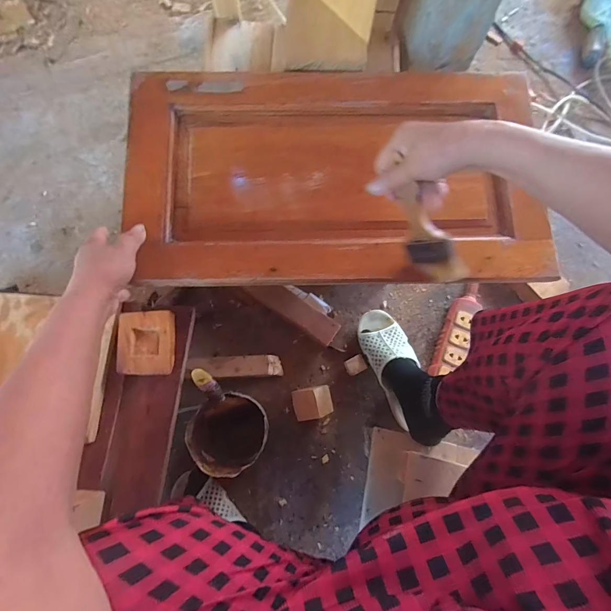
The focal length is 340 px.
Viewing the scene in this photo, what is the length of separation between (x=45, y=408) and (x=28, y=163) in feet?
2.704

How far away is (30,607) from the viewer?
158 mm

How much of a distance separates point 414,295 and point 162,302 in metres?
0.502

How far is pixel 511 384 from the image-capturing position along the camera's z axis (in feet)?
1.032

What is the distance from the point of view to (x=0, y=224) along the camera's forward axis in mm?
734

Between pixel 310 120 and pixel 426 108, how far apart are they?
0.594 feet

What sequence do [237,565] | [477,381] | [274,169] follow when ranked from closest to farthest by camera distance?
[237,565]
[477,381]
[274,169]

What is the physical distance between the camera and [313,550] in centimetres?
57.9

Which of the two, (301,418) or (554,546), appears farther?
(301,418)

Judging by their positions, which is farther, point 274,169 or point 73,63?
point 73,63

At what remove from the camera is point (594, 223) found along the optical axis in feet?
0.909

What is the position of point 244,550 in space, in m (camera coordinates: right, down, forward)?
(-0.050, 0.201, 0.282)

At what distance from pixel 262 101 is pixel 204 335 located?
41.5cm

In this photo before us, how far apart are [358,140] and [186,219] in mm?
275

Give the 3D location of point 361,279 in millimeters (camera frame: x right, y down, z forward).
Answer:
(76, -36, 470)

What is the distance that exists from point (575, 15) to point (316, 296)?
1190 mm

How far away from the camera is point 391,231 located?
18.59 inches

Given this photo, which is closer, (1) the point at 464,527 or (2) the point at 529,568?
(2) the point at 529,568

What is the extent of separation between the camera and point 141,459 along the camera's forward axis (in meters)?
0.435

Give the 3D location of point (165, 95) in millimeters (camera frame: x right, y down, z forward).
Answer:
(-207, -311, 508)

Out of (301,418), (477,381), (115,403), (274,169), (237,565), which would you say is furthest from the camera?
(301,418)

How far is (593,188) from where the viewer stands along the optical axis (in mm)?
263

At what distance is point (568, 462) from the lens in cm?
26.7
